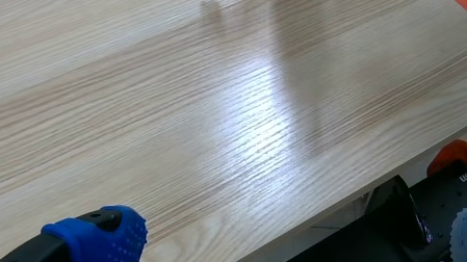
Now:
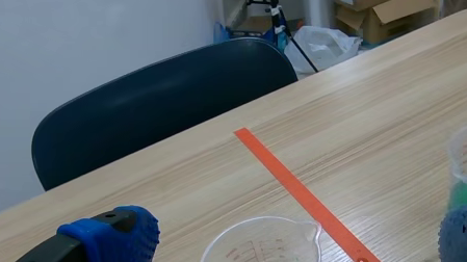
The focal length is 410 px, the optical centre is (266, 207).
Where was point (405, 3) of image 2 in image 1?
out of view
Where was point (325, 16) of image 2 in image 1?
out of view
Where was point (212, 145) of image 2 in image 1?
out of view
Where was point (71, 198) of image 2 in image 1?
out of view
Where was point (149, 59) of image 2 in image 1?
out of view
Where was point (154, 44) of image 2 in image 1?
out of view
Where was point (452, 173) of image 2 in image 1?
out of view
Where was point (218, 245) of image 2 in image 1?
out of view
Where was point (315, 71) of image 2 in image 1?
out of view
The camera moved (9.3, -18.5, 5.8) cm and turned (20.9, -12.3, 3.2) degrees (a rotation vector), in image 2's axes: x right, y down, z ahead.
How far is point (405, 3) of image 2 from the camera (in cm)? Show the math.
Same point in image 1: out of view, so can't triangulate
Depth ~ 219.9 cm
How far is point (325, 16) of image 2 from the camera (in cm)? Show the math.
Same point in image 1: out of view, so can't triangulate
Depth ~ 235.4 cm
